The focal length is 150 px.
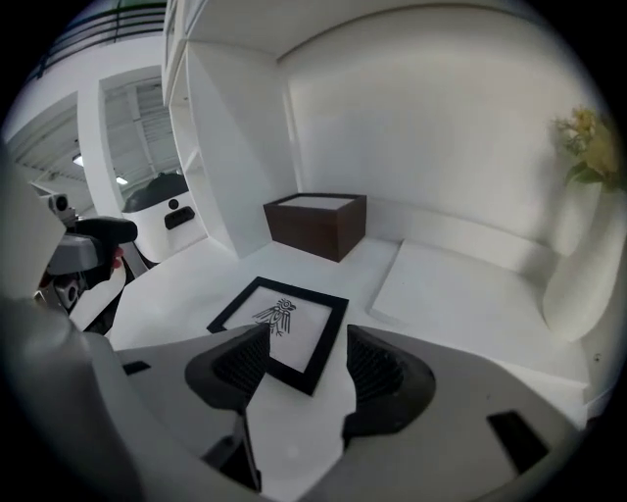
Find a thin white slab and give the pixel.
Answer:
(460,285)

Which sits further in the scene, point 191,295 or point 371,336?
point 191,295

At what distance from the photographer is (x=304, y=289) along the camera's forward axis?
0.728 feet

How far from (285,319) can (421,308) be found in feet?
0.565

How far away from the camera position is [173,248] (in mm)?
614

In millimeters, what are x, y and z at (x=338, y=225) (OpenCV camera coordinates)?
(45, -43, 230)

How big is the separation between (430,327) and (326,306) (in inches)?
5.06

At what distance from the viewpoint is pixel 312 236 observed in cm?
27.7

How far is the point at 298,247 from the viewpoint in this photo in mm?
324

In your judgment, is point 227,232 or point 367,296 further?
point 227,232

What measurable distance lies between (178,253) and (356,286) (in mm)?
577

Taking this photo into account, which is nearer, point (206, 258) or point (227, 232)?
point (227, 232)

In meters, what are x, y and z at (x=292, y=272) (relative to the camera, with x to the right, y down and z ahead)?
(-0.032, 0.034, 0.265)

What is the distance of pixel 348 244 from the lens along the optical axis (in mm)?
276

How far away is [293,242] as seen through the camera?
32.7cm

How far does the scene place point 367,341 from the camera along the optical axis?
0.070 m

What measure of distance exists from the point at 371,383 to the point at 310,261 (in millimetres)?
232

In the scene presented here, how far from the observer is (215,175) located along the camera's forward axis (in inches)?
9.20
